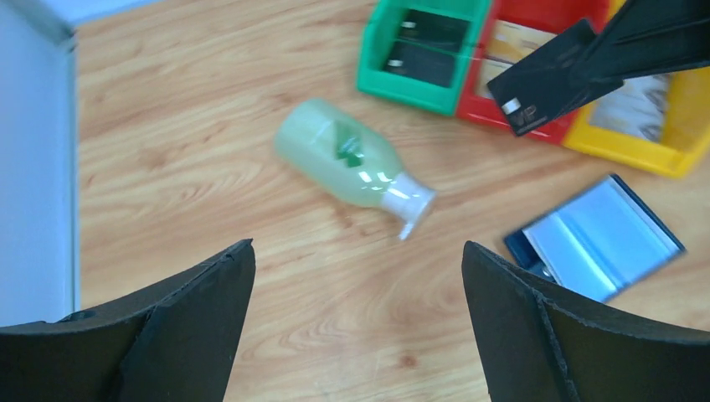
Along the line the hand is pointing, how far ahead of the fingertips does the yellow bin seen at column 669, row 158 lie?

7.2 inches.

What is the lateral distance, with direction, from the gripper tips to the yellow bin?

Right 12.3 inches.

